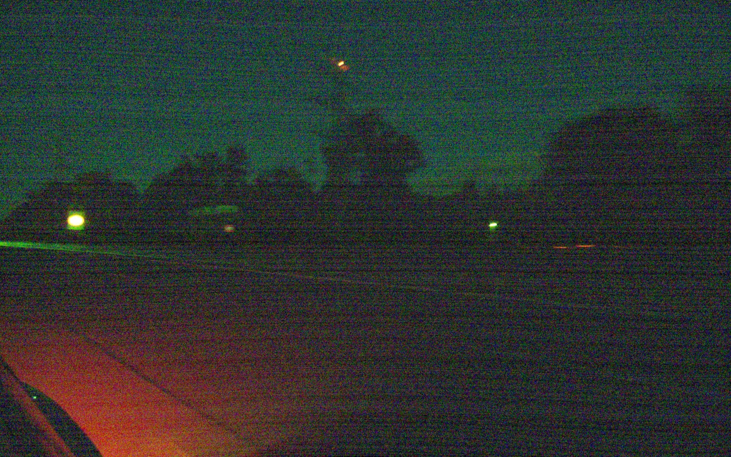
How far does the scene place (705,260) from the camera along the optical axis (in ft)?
23.4

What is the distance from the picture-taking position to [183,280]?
475 inches

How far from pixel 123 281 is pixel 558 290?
12.7 meters

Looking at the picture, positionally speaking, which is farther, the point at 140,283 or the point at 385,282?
the point at 140,283

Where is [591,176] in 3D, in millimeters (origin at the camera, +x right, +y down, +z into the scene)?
(30829, -6560, 50560)

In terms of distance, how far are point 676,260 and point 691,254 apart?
0.49 m

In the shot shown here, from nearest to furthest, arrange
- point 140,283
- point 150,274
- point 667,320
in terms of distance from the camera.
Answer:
point 667,320 < point 140,283 < point 150,274

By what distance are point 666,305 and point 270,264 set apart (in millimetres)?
12714

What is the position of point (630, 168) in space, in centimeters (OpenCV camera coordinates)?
(3654, -775, 5127)

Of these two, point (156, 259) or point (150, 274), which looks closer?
point (150, 274)

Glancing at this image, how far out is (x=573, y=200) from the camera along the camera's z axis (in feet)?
178

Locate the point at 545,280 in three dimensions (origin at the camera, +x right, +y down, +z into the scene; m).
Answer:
(4.27, 1.20, 8.72)

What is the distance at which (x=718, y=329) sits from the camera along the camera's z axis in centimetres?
550

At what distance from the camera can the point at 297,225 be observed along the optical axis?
6818 centimetres

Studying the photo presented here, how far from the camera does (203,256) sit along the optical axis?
1974 centimetres

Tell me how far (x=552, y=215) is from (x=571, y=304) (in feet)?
259

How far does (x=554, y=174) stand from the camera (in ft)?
180

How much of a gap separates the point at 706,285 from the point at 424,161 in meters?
67.6

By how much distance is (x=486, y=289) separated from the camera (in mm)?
9394

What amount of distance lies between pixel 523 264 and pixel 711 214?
166 feet

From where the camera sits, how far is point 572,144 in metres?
52.1

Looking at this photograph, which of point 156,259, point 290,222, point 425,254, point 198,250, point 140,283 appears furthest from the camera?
point 290,222

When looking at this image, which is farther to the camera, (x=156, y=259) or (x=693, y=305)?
(x=156, y=259)
